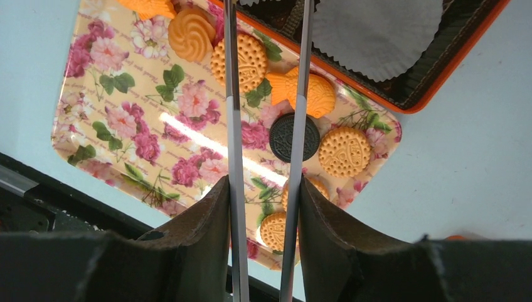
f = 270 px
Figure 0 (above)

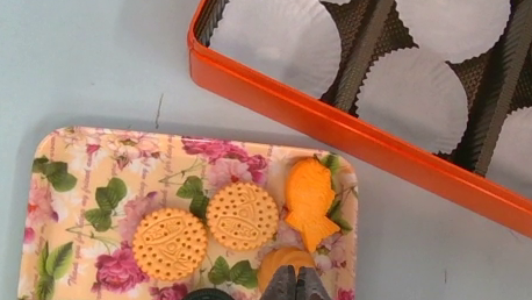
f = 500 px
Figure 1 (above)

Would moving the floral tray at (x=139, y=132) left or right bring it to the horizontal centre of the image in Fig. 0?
right
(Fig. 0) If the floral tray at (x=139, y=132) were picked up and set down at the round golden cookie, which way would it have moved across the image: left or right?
right
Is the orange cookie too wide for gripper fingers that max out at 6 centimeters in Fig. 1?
No
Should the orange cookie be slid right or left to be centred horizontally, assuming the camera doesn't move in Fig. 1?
right
